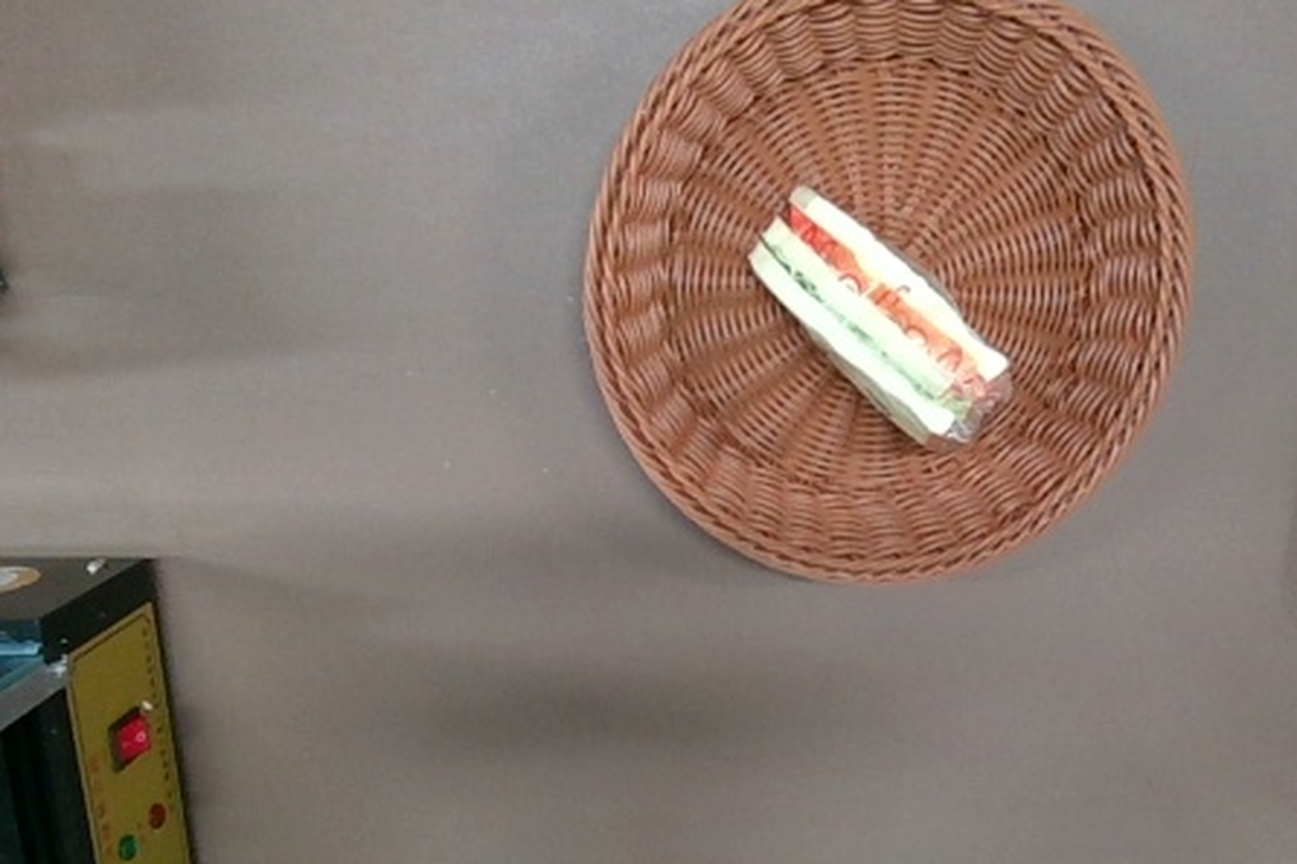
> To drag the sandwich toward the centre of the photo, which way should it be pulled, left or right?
left
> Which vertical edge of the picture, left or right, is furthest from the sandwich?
left
